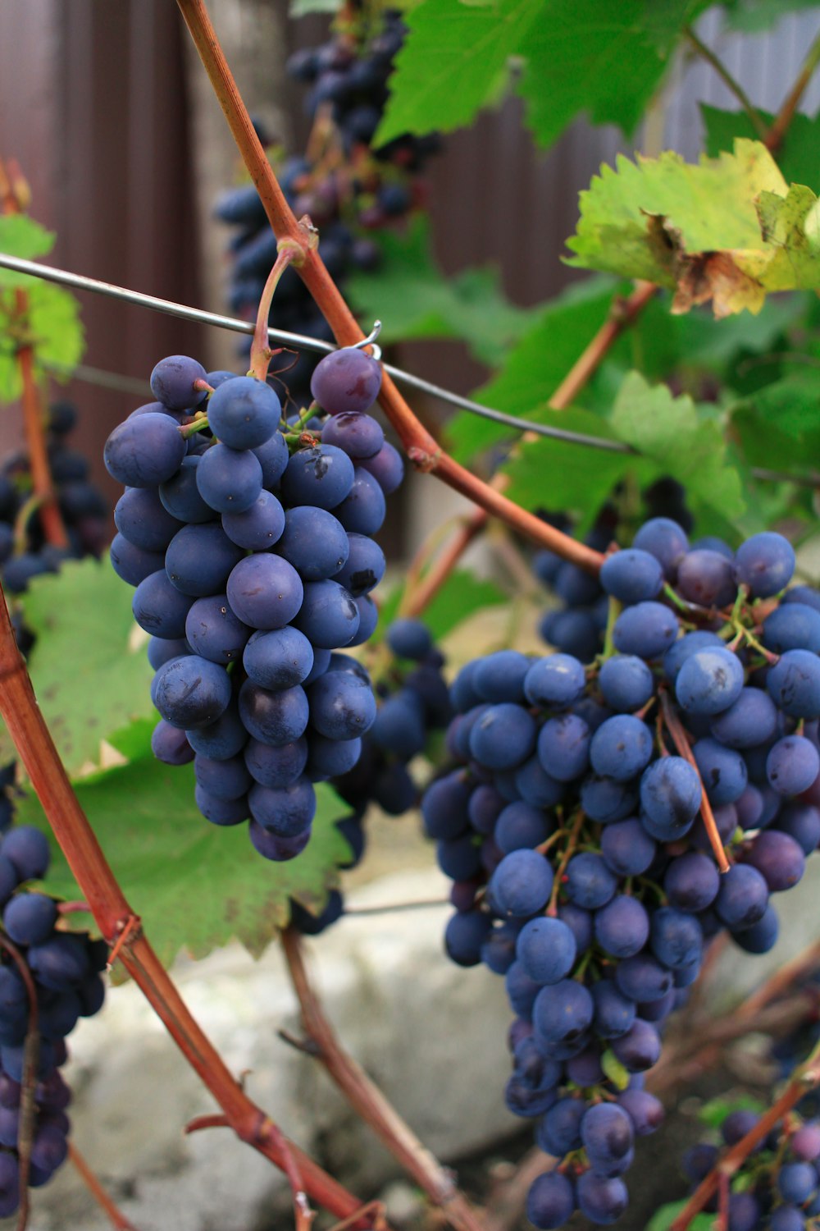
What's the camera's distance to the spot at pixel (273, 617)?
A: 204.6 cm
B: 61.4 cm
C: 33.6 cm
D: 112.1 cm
C
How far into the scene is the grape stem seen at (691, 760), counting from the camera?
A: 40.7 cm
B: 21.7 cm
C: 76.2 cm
A
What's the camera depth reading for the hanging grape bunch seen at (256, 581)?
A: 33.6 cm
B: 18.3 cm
A
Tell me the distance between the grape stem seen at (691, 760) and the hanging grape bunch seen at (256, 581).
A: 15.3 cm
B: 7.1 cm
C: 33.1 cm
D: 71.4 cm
A
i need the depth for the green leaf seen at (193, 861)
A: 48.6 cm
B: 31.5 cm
A
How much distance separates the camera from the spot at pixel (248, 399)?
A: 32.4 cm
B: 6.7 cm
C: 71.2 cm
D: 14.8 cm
A
